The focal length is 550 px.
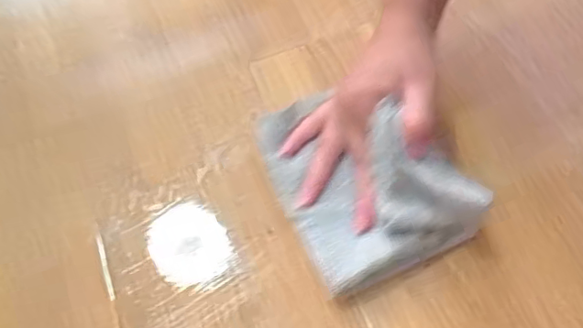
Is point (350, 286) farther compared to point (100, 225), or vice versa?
point (100, 225)

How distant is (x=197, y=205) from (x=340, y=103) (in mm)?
132

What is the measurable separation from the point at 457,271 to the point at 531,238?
5.8 centimetres

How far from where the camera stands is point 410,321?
364 mm

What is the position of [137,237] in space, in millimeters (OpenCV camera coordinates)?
(-114, 54, 406)

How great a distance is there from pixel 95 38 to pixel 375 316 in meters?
0.36

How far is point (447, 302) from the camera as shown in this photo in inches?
14.54

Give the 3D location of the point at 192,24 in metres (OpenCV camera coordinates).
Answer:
(-0.092, -0.130, 0.512)

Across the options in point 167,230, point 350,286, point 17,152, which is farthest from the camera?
point 17,152

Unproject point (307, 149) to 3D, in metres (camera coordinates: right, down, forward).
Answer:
(0.012, -0.011, 0.413)

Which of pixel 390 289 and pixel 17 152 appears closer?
pixel 390 289

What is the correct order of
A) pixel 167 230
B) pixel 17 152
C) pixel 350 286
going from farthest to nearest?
pixel 17 152 > pixel 167 230 > pixel 350 286

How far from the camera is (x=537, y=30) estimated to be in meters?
0.48

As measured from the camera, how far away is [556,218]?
1.282 ft

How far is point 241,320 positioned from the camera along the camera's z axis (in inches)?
14.66

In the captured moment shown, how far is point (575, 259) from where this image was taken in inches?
14.90

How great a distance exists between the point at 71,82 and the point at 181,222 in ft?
0.60

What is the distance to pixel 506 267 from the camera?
37.8cm

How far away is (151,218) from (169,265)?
0.04 meters

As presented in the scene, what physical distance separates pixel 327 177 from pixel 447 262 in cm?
10.2

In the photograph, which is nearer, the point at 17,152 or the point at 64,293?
the point at 64,293

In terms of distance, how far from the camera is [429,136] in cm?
37.0

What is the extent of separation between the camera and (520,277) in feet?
1.23
